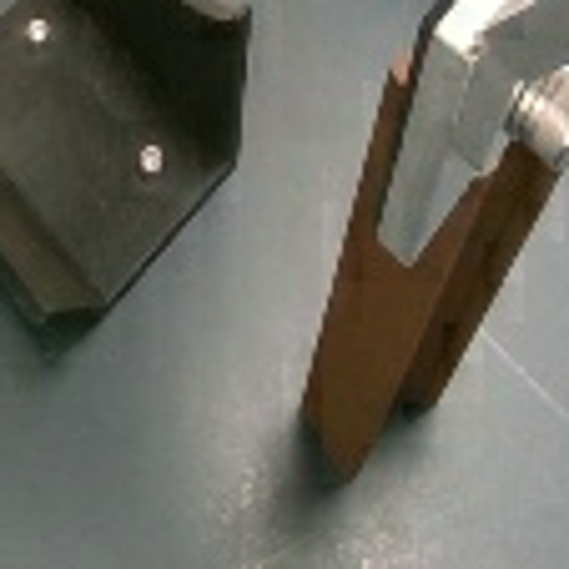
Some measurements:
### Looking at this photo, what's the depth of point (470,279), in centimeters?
Close to 24.9cm.

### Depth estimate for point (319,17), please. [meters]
About 0.379m.

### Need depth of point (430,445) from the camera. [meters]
Its depth is about 0.309m.

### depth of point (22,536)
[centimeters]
Close to 27.8cm.

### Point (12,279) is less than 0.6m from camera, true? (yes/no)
yes

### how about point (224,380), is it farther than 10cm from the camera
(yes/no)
yes

